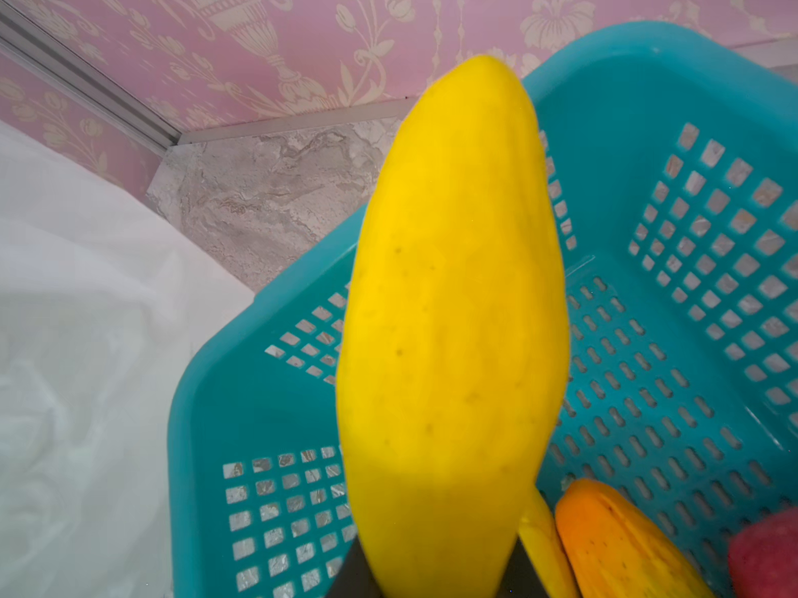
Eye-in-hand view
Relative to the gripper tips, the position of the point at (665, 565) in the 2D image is lower.
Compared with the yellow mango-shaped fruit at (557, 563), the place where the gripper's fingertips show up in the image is higher.
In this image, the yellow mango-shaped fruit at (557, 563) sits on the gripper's right.
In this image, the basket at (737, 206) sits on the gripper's right.
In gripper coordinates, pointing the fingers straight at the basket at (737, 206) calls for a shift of 11 centimeters right and 6 centimeters up.
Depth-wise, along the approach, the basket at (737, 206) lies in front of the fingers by 6 centimeters.
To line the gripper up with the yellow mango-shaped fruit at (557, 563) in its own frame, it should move 5 centimeters right and 6 centimeters down.
